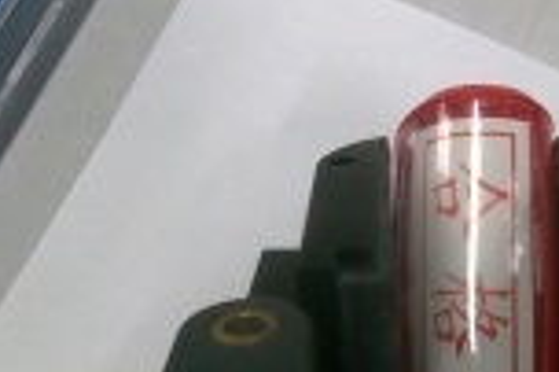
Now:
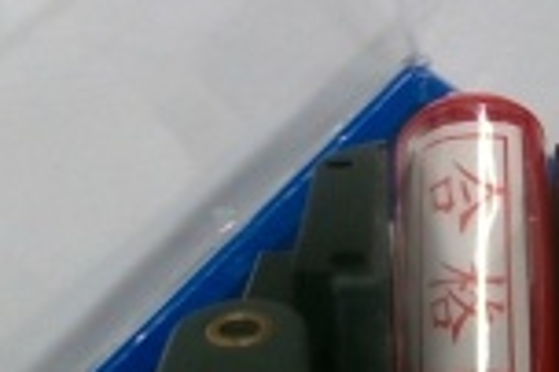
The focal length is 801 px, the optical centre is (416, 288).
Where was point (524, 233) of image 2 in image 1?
moved
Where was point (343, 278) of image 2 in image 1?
on the gripper
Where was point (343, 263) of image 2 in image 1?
on the gripper
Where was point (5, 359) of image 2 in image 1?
out of view
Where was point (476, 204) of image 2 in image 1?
moved
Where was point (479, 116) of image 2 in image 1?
moved
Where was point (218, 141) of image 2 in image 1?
out of view
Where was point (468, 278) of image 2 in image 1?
moved
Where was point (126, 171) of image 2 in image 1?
out of view
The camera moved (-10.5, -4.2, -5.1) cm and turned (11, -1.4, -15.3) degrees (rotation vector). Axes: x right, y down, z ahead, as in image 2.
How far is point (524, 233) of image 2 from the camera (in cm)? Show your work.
Match in image 1: it moved, so can't triangulate
Estimated depth ≈ 10.3 cm
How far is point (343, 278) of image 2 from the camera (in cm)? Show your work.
Match in image 1: it moves with the camera, so can't triangulate
Estimated depth ≈ 8.4 cm
